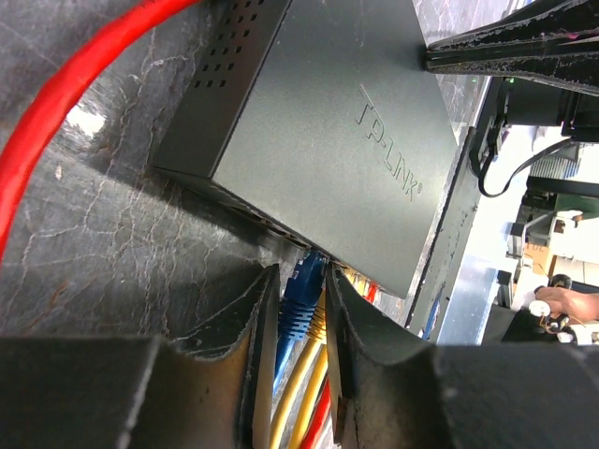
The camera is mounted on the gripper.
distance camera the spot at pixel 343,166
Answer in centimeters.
12.4
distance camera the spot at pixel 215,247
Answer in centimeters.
12.6
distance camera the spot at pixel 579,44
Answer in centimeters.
11.6
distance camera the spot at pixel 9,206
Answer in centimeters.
6.1
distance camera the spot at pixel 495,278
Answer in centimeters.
74.8
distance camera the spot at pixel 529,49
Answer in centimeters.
12.6
